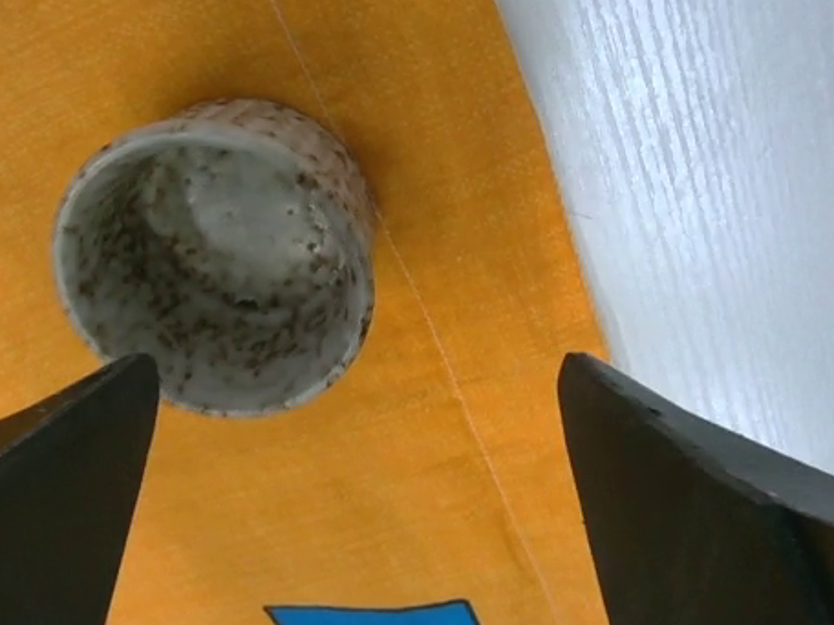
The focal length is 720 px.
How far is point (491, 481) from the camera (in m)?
0.223
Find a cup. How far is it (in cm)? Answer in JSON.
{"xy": [214, 254], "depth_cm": 19.1}
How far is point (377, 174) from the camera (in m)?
0.180
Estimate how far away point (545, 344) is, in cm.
19.8
